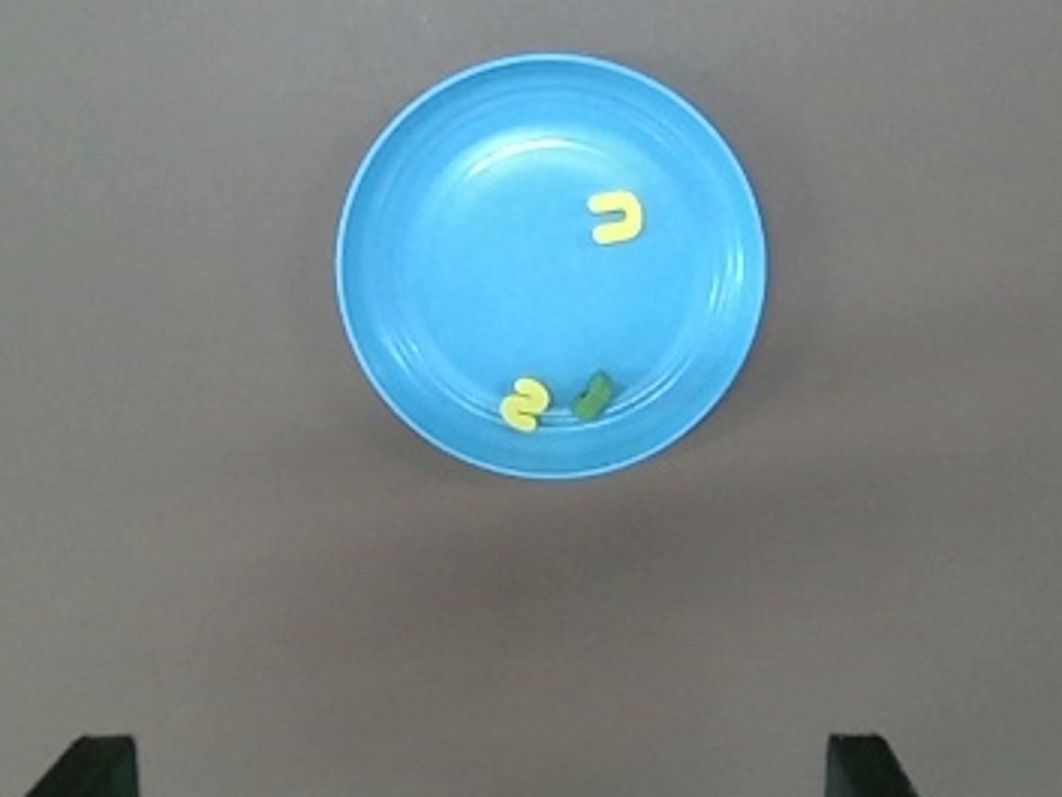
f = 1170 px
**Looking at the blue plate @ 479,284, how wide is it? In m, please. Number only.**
0.197

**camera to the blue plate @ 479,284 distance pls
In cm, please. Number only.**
55.8

